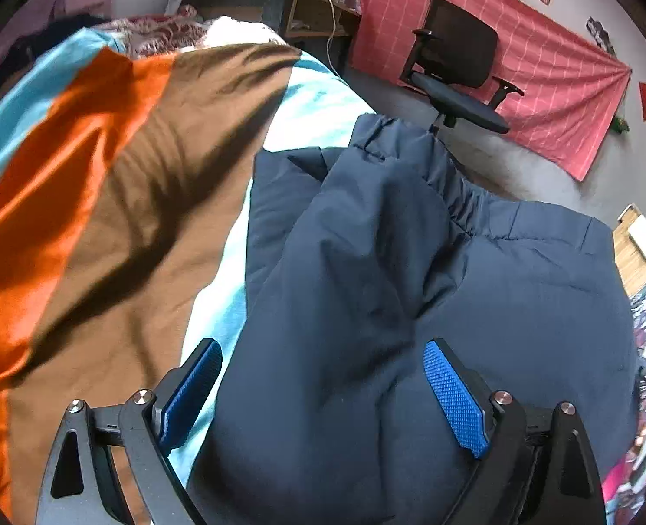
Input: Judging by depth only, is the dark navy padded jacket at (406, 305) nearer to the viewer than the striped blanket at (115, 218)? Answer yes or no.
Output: Yes.
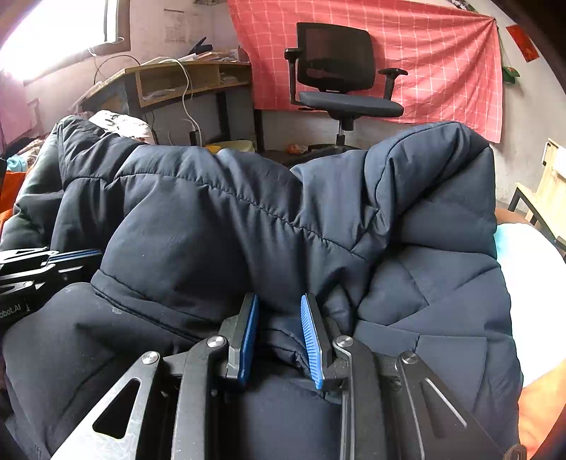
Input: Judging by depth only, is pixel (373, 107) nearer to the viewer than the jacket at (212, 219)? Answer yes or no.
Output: No.
